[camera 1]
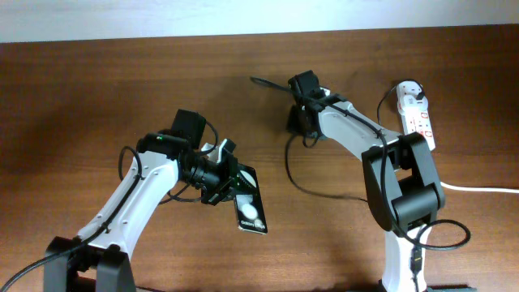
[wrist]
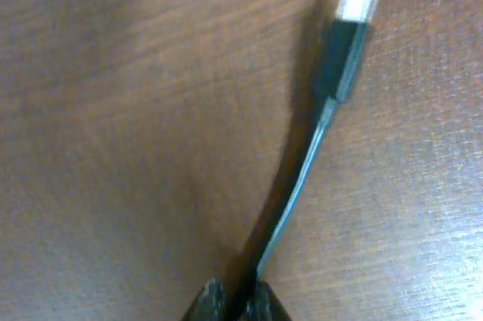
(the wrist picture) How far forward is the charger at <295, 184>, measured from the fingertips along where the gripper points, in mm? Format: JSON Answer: {"result_mm": 13}
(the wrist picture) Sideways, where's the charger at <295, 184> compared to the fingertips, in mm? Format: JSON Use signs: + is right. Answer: {"right_mm": 16}
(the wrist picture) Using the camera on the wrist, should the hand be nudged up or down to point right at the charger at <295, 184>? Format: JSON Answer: {"result": "up"}
